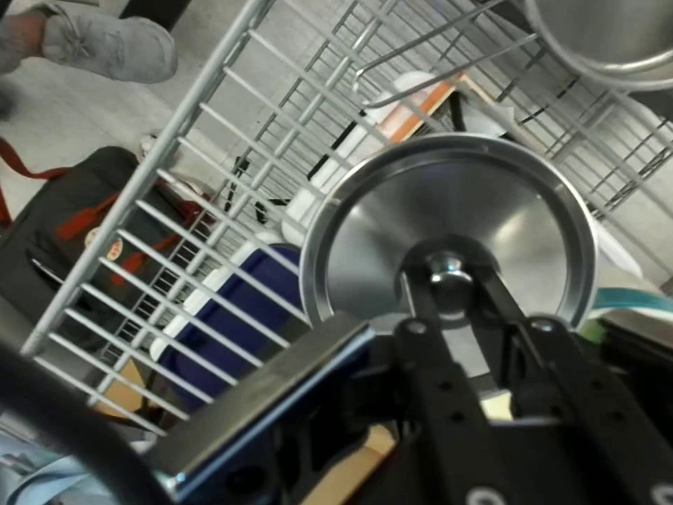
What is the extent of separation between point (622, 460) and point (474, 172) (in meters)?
0.120

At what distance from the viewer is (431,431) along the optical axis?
87 mm

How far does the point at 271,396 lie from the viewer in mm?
98

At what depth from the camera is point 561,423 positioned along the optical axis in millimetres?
95

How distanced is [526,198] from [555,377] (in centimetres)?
9.5

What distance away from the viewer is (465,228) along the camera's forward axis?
7.14 inches

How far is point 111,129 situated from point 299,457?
39.41 inches

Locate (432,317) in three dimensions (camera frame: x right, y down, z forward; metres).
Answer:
(0.027, 0.018, 0.140)

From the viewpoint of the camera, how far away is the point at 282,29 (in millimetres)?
883

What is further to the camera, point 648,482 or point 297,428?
point 297,428

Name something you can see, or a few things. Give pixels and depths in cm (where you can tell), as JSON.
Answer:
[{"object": "black cable", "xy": [21, 389]}, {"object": "silver lid", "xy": [449, 203], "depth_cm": 18.1}]

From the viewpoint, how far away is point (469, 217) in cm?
18.1

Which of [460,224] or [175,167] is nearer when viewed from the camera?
[460,224]

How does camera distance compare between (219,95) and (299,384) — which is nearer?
(299,384)

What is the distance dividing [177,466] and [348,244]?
116 mm

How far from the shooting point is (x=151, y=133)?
962 millimetres

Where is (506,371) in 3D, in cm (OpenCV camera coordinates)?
(4.5, 3.1, 13.3)

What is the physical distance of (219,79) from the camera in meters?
0.233
